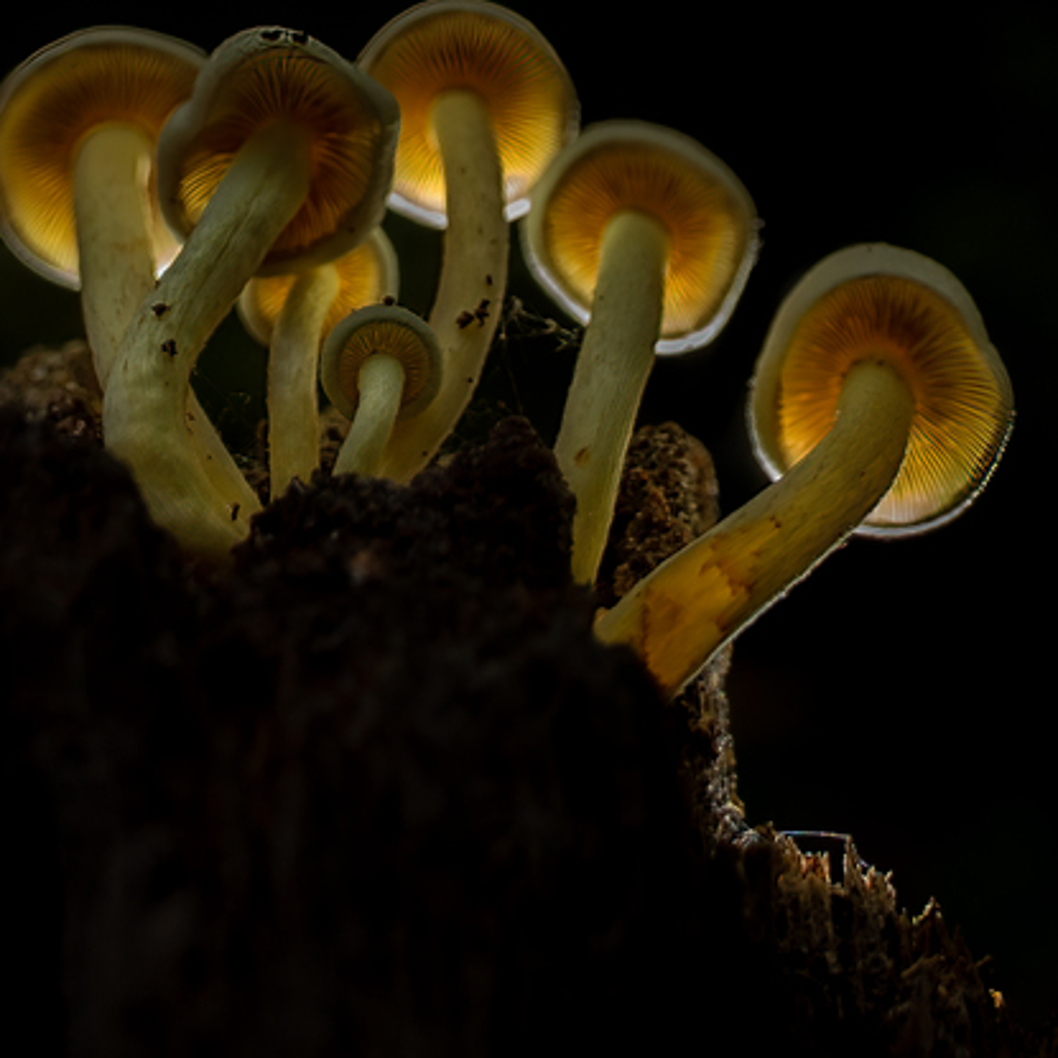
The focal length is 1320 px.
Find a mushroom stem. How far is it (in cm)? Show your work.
Location: (187, 332)
Endpoints: (156, 516), (263, 128)
Size in the image = sqrt((263 - 156)**2 + (516 - 128)**2) = 402 px
True size ~ 4.4 cm
Distance = focal length * true size / size in the image = 1320 * 4.4 / 402 = 14.4 cm
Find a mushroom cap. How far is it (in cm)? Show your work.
Location: (916, 347)
Endpoints: (801, 279), (982, 488)
Size in the image = sqrt((982 - 801)**2 + (488 - 279)**2) = 276 px
True size ~ 3.3 cm
Distance = focal length * true size / size in the image = 1320 * 3.3 / 276 = 15.8 cm
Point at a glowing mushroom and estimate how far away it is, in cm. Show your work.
Location: (238, 223)
Endpoints: (146, 498), (314, 44)
Size in the image = sqrt((314 - 146)**2 + (498 - 44)**2) = 484 px
True size ~ 5.5 cm
Distance = focal length * true size / size in the image = 1320 * 5.5 / 484 = 15.0 cm
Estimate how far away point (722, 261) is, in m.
0.172
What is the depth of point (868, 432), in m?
0.149
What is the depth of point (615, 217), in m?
0.172
